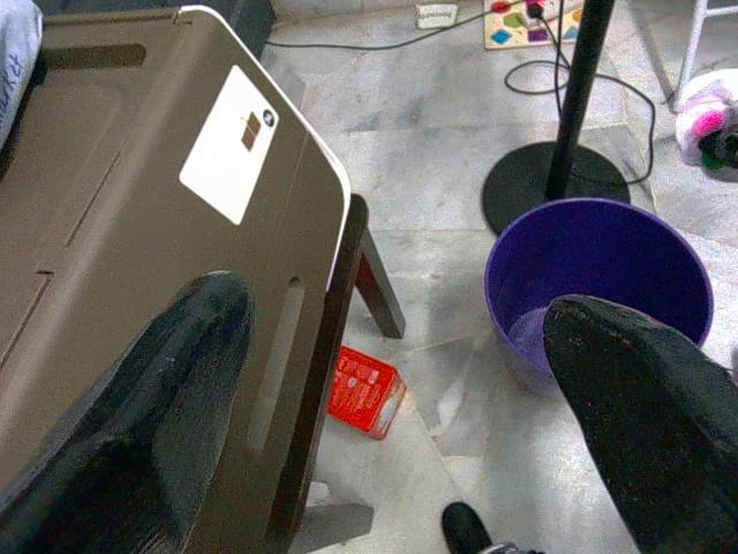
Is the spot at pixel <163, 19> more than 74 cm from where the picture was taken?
Nope.
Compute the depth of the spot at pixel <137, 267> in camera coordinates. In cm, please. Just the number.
24.6
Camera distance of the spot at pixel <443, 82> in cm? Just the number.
114.3
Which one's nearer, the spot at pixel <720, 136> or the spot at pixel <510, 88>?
spot at pixel <720, 136>
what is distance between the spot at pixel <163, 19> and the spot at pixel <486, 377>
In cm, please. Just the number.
72.3
